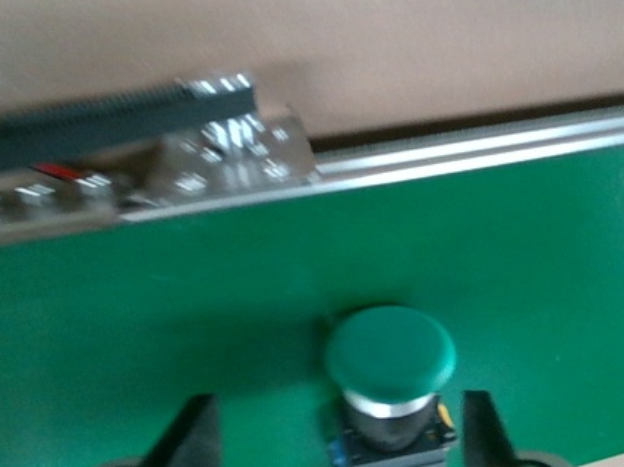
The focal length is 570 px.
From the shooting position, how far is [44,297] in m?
0.171

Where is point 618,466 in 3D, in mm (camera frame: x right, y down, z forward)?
(204, 155, 362)

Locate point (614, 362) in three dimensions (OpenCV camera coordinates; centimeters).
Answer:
(12.0, 5.1, 21.5)

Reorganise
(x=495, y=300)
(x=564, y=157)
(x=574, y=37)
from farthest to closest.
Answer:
(x=574, y=37) → (x=495, y=300) → (x=564, y=157)

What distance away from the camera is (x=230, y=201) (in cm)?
16.4

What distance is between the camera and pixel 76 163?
0.185 meters

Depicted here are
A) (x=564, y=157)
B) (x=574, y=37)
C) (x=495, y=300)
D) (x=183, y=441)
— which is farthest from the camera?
(x=574, y=37)

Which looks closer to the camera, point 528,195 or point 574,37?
point 528,195

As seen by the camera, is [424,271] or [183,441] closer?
[183,441]

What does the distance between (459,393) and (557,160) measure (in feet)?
0.308

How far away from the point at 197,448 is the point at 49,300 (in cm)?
6.4

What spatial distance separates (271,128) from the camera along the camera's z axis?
207mm

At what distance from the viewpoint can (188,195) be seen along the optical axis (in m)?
0.167

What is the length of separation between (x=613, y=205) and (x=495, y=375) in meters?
0.075

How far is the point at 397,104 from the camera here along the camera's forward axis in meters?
0.226

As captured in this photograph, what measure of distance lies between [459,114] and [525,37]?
4.1cm

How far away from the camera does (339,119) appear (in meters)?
0.226

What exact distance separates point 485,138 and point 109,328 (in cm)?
13.0

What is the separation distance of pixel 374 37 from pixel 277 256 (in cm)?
9.7

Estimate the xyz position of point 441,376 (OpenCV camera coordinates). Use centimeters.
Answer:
(4.0, 4.4, 17.3)

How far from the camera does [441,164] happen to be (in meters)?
0.168

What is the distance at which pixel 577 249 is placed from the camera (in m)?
0.188

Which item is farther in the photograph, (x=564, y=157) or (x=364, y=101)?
(x=364, y=101)
